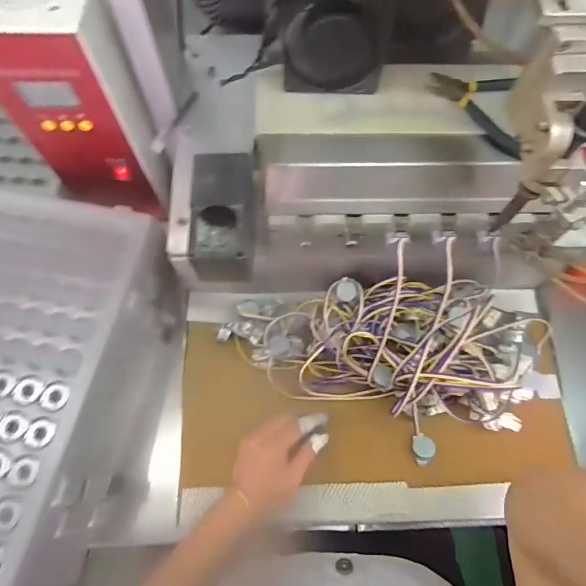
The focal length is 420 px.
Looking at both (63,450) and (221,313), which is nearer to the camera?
(63,450)

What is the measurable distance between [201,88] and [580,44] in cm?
41.1

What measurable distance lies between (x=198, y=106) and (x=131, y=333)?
0.29 m

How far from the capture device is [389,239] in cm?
40.6

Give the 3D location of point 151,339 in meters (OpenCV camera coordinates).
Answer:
(-0.184, 0.060, 0.544)

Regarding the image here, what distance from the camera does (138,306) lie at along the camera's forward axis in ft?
1.59

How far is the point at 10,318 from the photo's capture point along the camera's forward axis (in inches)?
18.24

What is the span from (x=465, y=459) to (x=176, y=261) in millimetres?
397

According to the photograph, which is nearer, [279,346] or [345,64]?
[345,64]

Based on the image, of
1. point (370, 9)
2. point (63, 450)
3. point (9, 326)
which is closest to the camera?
point (370, 9)

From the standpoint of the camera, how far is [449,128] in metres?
0.41

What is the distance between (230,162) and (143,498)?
494 mm

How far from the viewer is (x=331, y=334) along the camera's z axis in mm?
478

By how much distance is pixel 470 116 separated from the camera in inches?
15.75

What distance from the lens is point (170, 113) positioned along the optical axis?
493 mm

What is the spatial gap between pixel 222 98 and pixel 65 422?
1.354 feet

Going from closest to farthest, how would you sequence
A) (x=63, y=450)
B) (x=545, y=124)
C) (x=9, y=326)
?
(x=545, y=124)
(x=63, y=450)
(x=9, y=326)

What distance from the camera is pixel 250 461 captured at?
0.45 m

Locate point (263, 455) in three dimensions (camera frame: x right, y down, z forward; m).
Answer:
(-0.031, 0.174, 0.448)

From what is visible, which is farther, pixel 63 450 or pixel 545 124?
pixel 63 450

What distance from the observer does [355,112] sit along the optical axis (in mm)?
413

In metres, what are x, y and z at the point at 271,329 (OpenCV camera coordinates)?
(-0.027, 0.044, 0.508)

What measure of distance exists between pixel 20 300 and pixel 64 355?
9.1 cm
